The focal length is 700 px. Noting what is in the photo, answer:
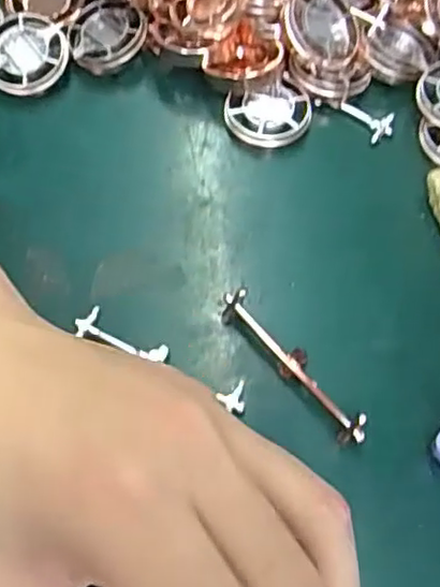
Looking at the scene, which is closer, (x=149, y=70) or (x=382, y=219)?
(x=382, y=219)

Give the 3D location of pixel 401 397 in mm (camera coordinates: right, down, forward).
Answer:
(69, 39, 265)

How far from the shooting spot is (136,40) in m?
0.33

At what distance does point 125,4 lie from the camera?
332 millimetres

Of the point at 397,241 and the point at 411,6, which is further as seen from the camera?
the point at 411,6

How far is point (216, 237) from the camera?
29.6 centimetres

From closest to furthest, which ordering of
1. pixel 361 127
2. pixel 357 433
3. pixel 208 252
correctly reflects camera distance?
pixel 357 433 < pixel 208 252 < pixel 361 127

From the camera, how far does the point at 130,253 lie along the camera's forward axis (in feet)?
0.96

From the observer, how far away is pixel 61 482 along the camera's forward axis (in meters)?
0.15

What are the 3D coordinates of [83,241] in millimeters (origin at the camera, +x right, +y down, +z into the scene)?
(-58, -22, 298)

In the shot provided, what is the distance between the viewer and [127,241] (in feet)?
0.97

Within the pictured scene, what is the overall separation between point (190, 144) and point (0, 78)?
95 millimetres

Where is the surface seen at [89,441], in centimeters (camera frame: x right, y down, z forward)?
(-2.9, 3.2, 15.7)

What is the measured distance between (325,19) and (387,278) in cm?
12.7

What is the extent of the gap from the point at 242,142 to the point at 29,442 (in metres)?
0.19

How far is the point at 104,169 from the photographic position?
31.7 centimetres

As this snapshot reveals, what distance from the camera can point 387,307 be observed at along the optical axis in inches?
11.06

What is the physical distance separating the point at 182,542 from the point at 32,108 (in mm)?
246

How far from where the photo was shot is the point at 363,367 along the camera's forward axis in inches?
10.59

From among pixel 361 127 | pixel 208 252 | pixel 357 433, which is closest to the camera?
pixel 357 433

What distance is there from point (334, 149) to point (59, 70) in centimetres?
13.4

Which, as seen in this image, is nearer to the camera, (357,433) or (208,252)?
(357,433)

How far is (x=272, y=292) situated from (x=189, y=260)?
37mm
